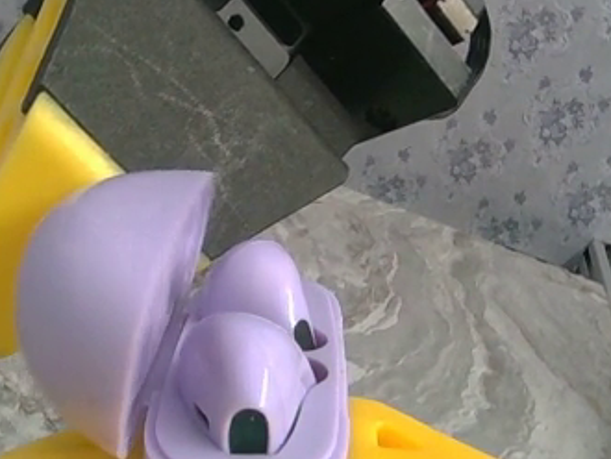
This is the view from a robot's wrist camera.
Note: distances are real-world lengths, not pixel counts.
### What's the as-the-crow-flies distance from the point at column 232, row 161 to the point at column 380, row 347? Roughly is fine.
40 cm

### What's the as-the-crow-flies distance from the point at column 515, row 422 to the point at column 254, row 28? Roughly is fine.
41 cm

### What's the as-the-crow-flies distance from the point at column 49, row 52 to the point at column 530, row 60? Roughly is fine.
61 cm

### Would the point at column 530, row 60 be more than 30 cm from the camera in this shot?
Yes

### how far away is the point at column 380, row 347 from the camera in this shot
Roughly is fine.
49 cm

